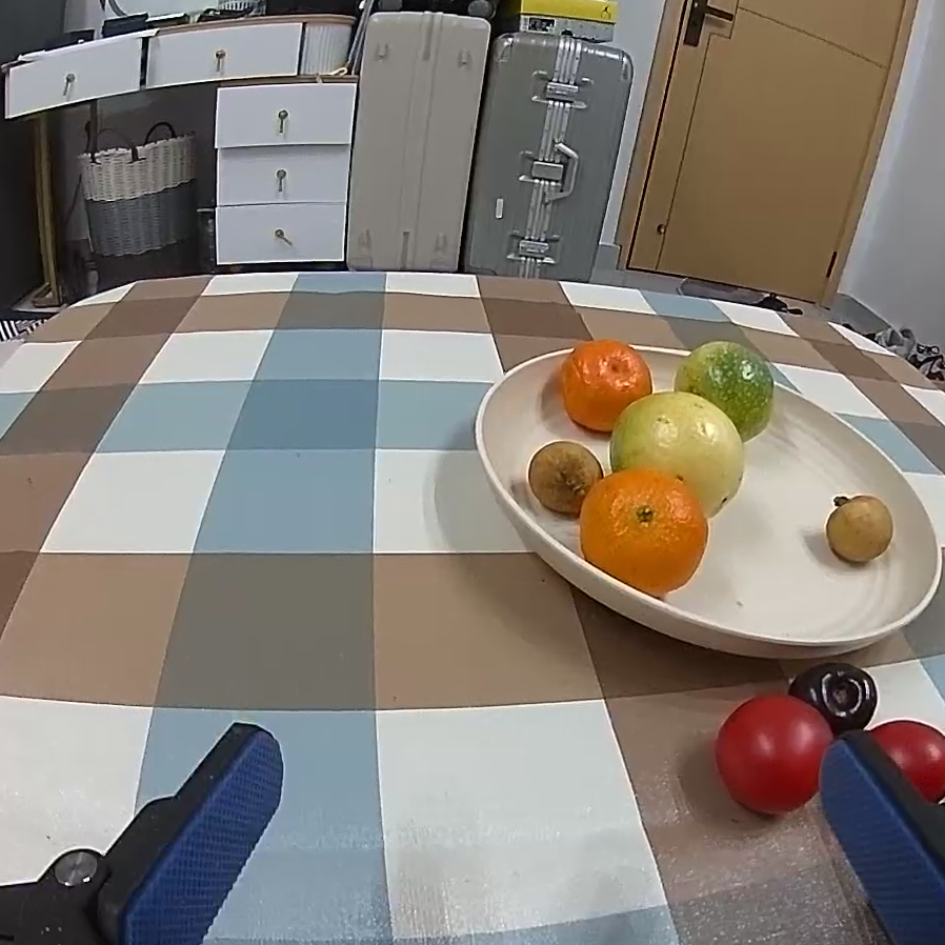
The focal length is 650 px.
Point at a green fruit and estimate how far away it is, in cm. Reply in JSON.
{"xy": [722, 369], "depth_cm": 34.3}
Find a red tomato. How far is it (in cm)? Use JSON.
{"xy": [768, 749], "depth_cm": 18.7}
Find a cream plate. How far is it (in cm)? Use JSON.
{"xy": [768, 588], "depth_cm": 28.7}
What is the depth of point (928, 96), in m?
1.89
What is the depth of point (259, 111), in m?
1.39
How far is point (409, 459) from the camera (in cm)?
32.5
